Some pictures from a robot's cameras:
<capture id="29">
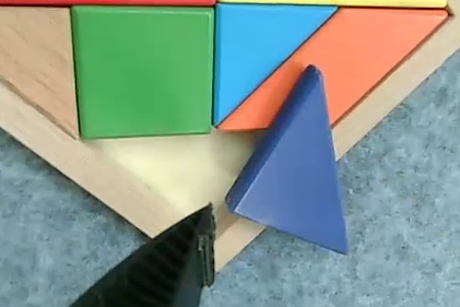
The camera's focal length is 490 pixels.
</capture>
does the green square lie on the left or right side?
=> Left.
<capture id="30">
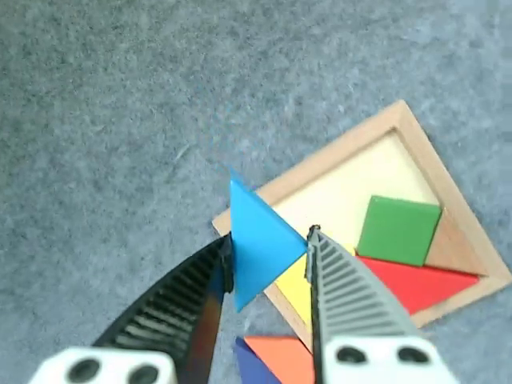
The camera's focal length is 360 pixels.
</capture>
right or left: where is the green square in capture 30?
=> Right.
